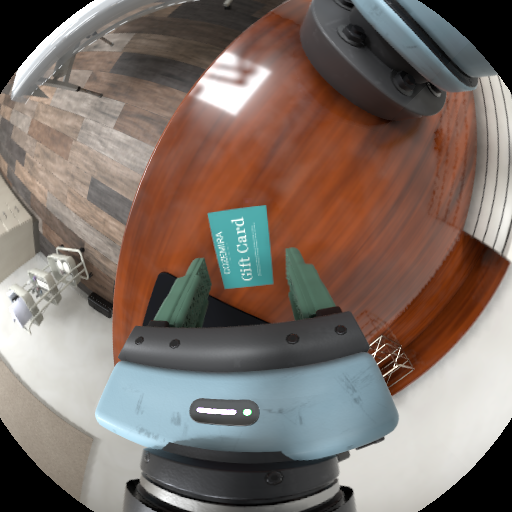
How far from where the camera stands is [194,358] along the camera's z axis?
0.053 metres

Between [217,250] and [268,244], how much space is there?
5.0 cm

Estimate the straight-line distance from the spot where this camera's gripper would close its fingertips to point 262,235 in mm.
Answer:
37

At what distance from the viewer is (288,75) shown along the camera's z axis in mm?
103

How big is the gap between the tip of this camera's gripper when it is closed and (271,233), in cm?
4.3

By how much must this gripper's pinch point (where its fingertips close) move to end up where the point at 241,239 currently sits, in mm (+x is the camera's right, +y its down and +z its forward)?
(-6, -25, 20)

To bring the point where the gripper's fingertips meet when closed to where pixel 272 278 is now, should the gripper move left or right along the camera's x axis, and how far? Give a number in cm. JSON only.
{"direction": "right", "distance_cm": 2.6}

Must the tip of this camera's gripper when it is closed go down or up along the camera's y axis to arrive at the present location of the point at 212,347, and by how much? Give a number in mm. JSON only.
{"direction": "down", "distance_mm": 22}

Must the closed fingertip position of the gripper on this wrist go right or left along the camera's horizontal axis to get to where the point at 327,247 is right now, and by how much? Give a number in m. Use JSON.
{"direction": "right", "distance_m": 0.082}

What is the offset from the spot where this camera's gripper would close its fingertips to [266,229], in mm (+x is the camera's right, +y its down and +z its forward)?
(18, -34, 16)

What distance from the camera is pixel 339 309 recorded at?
0.249 feet

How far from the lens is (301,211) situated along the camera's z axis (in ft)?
0.533

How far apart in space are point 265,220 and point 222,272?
70 mm

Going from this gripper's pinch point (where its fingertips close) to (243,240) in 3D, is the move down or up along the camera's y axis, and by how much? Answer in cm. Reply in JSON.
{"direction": "up", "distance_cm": 2.4}

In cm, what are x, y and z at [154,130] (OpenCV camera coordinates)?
(-61.6, -76.1, 80.3)

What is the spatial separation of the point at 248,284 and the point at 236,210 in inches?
3.19

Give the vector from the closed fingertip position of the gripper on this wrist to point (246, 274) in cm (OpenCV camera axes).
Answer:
(-0.2, 1.0, 3.7)

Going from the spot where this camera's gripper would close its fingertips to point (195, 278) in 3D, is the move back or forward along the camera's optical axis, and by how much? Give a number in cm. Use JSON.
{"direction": "back", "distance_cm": 3.3}

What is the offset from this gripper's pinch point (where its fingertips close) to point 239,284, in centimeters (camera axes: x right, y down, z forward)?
(-1.0, 2.1, 4.3)

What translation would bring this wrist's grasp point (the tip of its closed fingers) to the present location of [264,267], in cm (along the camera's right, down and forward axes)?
(1.7, 0.2, 3.4)
